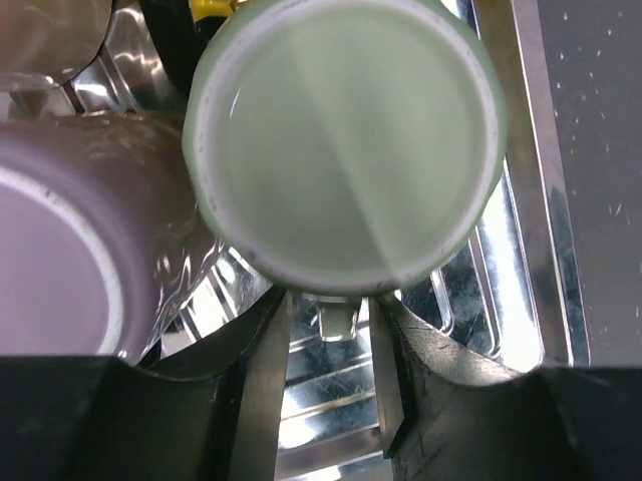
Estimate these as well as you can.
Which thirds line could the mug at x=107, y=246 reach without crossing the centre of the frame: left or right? Left.
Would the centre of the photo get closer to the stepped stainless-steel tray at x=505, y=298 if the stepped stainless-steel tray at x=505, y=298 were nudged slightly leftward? Yes.
